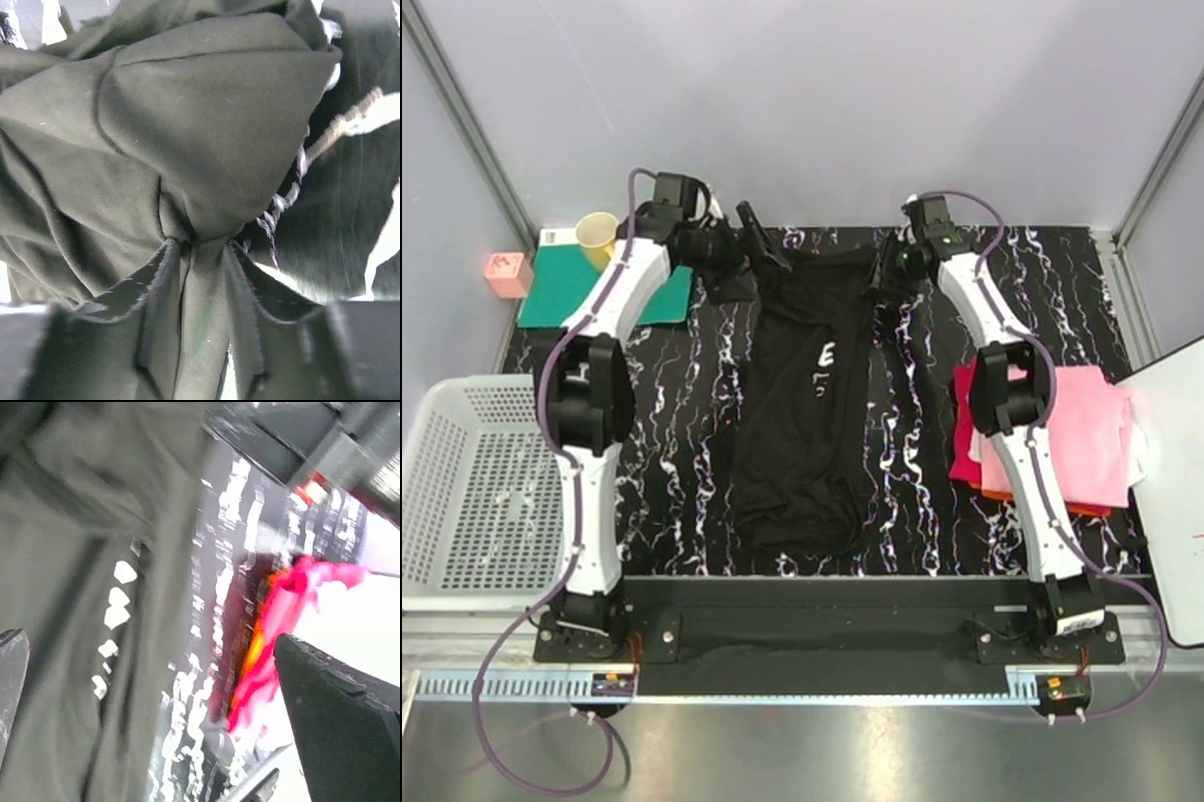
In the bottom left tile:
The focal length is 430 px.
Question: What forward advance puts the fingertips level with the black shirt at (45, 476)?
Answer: 0.108 meters.

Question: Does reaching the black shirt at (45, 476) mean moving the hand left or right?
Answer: Left.

